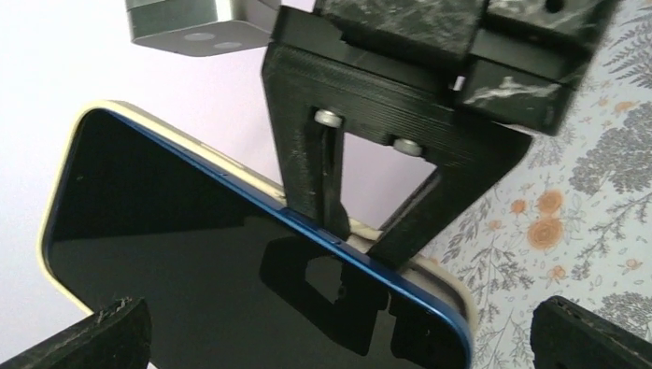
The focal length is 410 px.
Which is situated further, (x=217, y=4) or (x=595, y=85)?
(x=595, y=85)

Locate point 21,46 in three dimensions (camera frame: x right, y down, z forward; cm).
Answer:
(-27.5, -12.5, 36.2)

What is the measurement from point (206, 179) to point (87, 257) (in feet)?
0.20

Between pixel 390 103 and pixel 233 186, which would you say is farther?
pixel 233 186

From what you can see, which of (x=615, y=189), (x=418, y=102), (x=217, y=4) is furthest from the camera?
(x=615, y=189)

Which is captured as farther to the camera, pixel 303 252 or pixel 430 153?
pixel 303 252

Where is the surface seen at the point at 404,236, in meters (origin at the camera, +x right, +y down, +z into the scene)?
(0.021, 0.014, 0.108)

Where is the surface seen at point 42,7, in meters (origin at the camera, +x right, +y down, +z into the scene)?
(-0.259, -0.162, 0.365)

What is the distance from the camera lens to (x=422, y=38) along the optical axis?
0.225ft

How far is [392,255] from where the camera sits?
111 millimetres

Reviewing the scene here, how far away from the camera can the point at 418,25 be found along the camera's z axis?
0.07m

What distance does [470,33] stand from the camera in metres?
0.07

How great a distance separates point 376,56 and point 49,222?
136 millimetres

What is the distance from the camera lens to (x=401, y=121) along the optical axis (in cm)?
9.2

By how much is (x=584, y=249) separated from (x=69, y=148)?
1.462 ft

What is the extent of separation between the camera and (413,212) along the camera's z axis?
0.10 metres

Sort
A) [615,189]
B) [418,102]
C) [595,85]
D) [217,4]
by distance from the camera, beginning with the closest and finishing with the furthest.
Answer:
[418,102] < [217,4] < [615,189] < [595,85]

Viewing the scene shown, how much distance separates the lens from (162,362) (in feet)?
0.47

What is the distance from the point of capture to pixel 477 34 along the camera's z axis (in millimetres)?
69

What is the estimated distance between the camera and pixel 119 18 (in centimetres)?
39.0

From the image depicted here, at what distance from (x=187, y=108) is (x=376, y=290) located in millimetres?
373

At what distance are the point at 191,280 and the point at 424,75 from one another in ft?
0.32

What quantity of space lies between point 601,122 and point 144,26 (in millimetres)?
519
